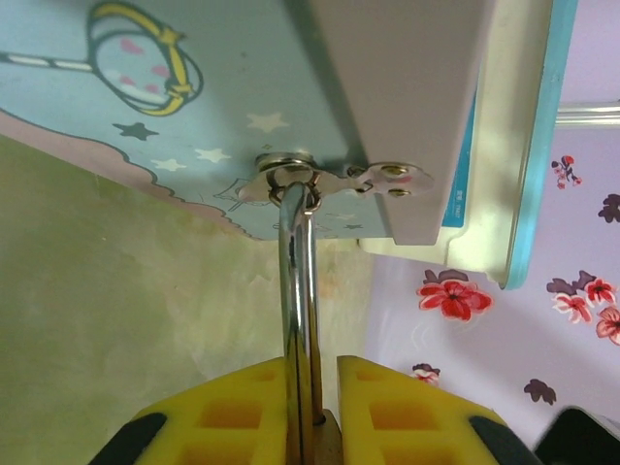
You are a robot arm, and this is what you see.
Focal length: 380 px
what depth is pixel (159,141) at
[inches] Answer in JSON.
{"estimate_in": 2.6}
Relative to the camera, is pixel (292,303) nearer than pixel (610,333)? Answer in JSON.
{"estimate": true}
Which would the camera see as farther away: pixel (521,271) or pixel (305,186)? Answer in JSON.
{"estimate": "pixel (521,271)"}
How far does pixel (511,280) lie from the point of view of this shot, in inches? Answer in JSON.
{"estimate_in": 15.6}
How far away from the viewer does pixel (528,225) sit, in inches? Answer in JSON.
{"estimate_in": 14.5}
